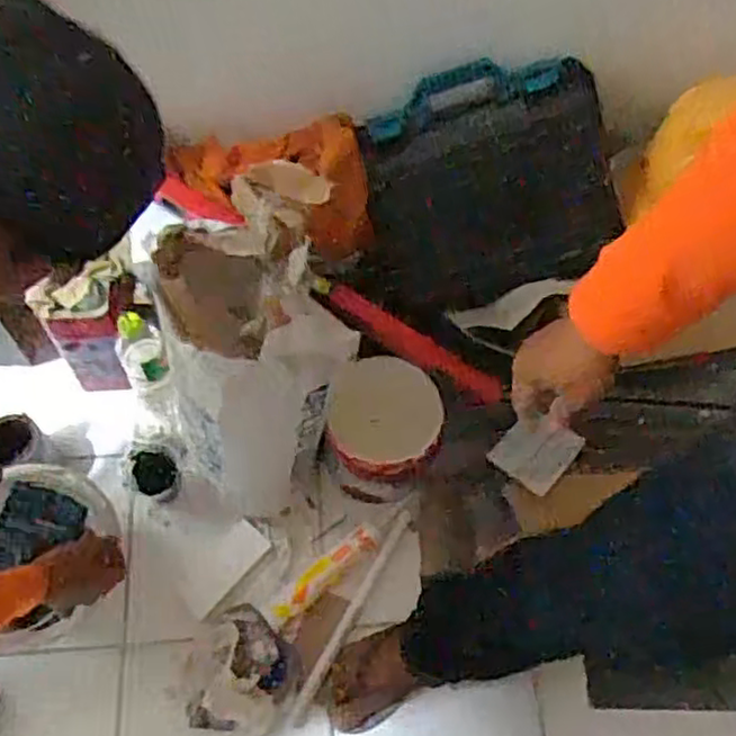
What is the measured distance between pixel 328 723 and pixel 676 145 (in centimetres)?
87.6

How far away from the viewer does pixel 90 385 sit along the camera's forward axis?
1241 mm

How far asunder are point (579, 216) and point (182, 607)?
30.68 inches

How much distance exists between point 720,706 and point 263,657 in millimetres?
648

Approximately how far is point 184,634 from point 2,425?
39.8 centimetres

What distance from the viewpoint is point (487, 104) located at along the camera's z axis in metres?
0.908

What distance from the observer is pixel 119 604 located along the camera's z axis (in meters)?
1.104

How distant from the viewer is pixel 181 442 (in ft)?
3.755

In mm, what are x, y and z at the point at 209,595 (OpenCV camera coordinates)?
(-232, 335, 1140)

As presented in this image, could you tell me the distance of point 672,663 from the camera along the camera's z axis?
111.2 cm

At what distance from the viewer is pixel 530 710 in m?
1.101

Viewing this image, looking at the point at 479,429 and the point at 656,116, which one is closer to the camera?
the point at 656,116

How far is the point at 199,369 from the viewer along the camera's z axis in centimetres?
89.2

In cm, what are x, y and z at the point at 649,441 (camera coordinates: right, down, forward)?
(39.4, 10.3, 108.5)

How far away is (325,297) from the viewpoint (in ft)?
3.266

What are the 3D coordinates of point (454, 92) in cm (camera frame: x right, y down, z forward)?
(10.0, -32.1, 90.5)

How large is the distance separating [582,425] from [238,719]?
613 mm

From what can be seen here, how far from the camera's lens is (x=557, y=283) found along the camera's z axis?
39.95 inches

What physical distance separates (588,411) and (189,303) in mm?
553

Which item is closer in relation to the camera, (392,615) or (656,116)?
(656,116)

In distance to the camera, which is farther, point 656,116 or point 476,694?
point 476,694
